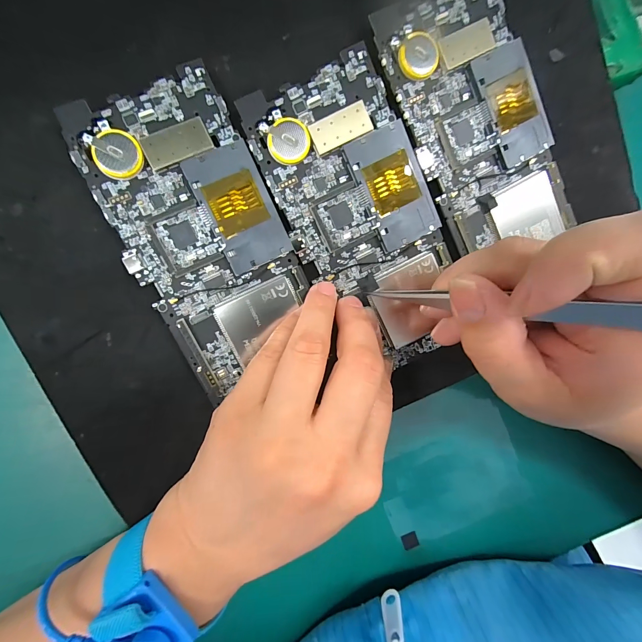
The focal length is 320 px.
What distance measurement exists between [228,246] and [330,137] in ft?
0.239

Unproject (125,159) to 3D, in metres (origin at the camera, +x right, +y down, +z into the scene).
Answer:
(-0.087, -0.072, 0.143)

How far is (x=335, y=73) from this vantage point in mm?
153

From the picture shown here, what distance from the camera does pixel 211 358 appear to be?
16.3 cm

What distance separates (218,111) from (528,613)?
30.1 centimetres

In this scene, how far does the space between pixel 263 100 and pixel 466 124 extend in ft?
0.347

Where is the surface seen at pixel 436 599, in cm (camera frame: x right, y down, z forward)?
(6.5, 15.6, 17.9)

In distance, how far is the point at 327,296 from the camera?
0.514ft

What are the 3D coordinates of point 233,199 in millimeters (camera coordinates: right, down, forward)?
(-42, -59, 155)

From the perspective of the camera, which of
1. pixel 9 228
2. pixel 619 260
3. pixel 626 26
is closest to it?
pixel 619 260

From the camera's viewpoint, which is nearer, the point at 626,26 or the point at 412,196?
the point at 412,196

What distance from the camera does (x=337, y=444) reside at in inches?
4.64

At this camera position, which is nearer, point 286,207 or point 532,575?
point 286,207

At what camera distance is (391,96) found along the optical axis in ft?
0.524

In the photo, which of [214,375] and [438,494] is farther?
[438,494]

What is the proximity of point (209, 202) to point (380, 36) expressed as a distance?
0.116 m

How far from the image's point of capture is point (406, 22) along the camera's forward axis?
0.511 feet

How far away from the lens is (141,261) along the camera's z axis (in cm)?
15.2

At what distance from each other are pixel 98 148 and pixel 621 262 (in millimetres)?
194

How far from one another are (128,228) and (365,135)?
0.400ft

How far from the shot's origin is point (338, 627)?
0.588 feet

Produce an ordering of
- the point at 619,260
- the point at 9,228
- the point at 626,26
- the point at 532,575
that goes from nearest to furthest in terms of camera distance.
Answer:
the point at 619,260
the point at 9,228
the point at 532,575
the point at 626,26

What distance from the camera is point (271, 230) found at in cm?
16.0
